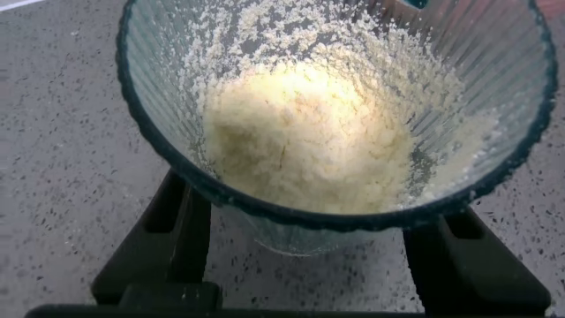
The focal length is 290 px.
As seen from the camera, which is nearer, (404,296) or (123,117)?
(404,296)

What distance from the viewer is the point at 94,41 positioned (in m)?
0.250

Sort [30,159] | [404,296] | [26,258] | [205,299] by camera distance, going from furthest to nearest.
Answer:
[30,159], [26,258], [404,296], [205,299]

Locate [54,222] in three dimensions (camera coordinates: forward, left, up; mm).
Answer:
(183, 144, -42)

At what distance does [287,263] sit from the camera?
0.160m

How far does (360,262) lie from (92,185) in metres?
0.179

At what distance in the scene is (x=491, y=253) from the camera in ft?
0.249

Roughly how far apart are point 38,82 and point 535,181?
0.365 m

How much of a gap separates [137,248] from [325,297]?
110 mm

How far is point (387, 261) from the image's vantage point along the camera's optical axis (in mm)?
156

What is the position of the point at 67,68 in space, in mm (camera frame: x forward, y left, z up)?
(239, 177, 76)

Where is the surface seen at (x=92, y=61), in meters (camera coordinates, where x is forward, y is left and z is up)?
(0.240, 0.157, 0.082)

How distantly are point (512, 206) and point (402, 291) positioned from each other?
3.21 inches

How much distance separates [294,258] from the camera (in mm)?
161

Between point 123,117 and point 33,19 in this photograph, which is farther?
point 33,19

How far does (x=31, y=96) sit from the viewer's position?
9.02 inches

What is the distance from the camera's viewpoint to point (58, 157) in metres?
0.203

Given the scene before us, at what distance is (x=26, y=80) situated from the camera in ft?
0.778

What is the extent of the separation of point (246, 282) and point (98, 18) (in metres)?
0.268

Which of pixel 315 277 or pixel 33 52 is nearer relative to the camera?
pixel 315 277

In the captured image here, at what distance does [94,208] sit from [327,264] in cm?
15.2

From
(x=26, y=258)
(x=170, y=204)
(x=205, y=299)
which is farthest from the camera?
(x=26, y=258)

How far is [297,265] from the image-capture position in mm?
159
